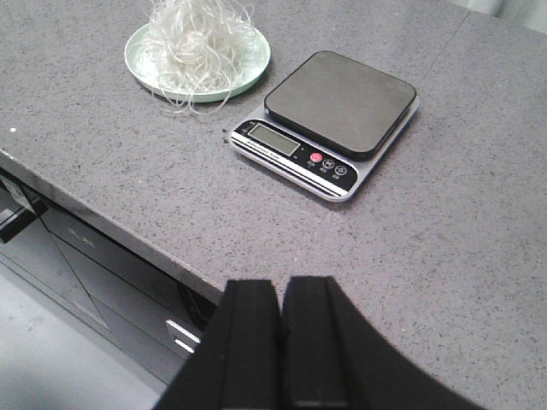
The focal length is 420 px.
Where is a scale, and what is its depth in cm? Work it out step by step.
Location: (326, 125)
Opposite edges: (279, 84), (379, 159)
Span in pixels = √((379 - 279)² + (159 - 84)²) = 125 px
Actual span ≈ 14.1 cm
Distance from the camera = focal length · actual span / span in pixels = 420 · 14.1 / 125 = 47.4 cm
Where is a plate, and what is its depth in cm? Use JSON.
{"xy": [139, 63], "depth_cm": 53.1}
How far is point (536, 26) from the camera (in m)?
0.676
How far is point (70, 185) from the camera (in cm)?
41.7
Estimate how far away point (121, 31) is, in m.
0.596
